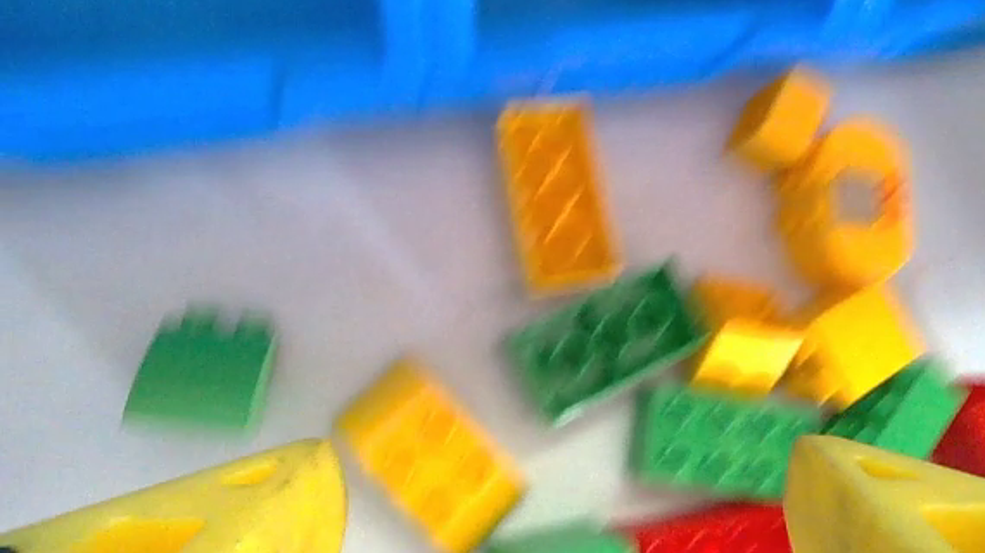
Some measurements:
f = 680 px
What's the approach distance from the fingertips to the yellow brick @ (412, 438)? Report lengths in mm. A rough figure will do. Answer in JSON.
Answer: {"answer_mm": 89}
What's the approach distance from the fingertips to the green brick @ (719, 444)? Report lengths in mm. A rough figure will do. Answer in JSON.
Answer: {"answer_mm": 108}
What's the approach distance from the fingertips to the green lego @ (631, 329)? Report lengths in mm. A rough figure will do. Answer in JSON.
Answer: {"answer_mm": 125}
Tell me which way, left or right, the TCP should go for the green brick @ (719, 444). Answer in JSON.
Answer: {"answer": "right"}
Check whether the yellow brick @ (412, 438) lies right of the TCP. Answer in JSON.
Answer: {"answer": false}
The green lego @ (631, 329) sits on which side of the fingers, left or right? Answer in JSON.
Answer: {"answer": "right"}
